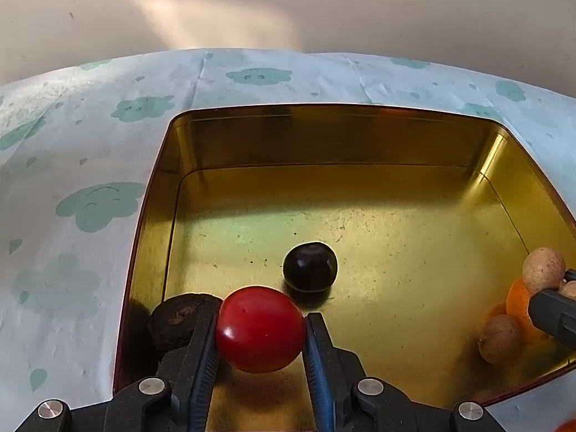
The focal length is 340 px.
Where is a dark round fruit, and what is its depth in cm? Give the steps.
Position in the image: (311, 266)
Endpoints: (283, 267), (337, 267)
Size in the image = 337 - 283 = 54 px
Real size ~ 2.7 cm
Distance = focal length * real size / size in the image = 340 * 2.7 / 54 = 17.0 cm
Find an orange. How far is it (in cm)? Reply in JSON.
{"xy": [517, 298], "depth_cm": 13.9}
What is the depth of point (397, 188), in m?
0.220
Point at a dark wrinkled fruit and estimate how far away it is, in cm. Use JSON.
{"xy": [172, 321], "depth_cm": 13.5}
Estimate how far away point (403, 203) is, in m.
0.211
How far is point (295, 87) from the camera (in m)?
0.313
